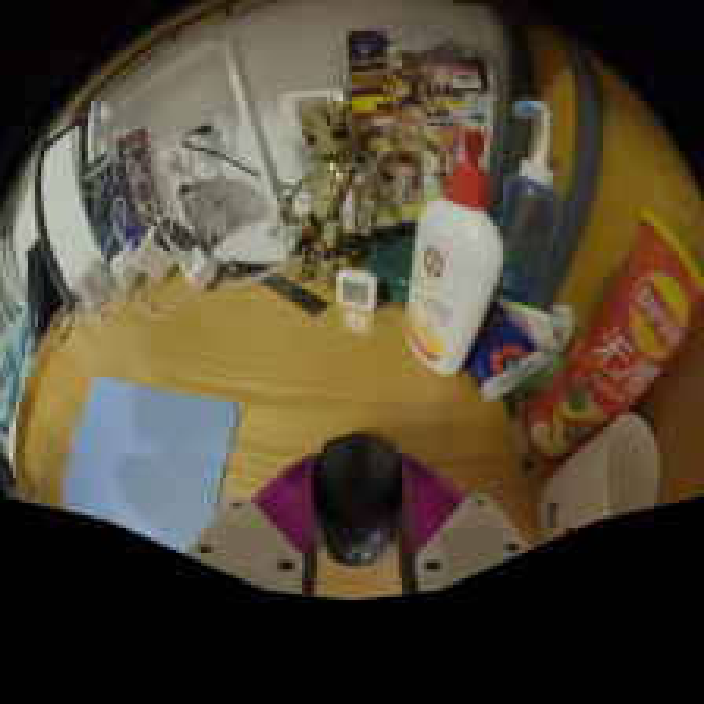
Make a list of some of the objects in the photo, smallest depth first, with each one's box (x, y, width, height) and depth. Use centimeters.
- white lotion pump bottle: [405, 129, 98, 248], 16.3 cm
- blue transparent bottle: [497, 101, 66, 201], 21.7 cm
- green bowl: [371, 236, 44, 69], 31.4 cm
- white power adapter: [160, 220, 60, 69], 32.8 cm
- white power adapter: [132, 226, 44, 54], 34.6 cm

